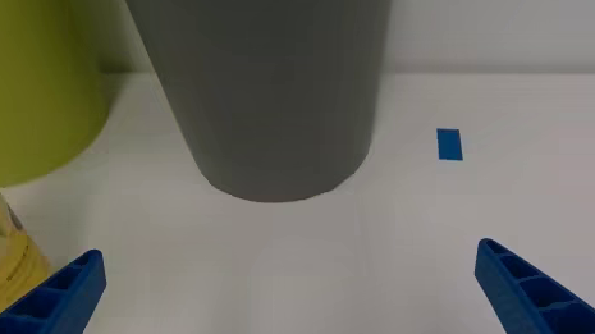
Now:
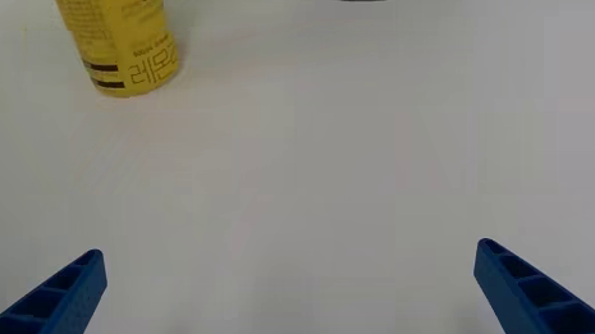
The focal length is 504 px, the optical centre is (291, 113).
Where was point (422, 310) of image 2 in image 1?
out of view
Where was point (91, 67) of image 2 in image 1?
out of view
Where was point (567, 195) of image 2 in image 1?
out of view
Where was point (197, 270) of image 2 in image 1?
out of view
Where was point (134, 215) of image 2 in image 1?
out of view
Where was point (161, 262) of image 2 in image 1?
out of view
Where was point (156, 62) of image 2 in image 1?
hidden
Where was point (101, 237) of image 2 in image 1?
out of view
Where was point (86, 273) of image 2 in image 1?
on the gripper
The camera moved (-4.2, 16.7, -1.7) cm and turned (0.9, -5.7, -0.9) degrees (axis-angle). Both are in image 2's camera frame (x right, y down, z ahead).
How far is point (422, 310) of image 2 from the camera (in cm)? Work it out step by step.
Same point in image 1: out of view, so can't triangulate
Depth by eye ≈ 19.4 cm
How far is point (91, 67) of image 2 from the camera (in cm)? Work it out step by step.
Same point in image 1: out of view, so can't triangulate
Depth by eye ≈ 32.8 cm
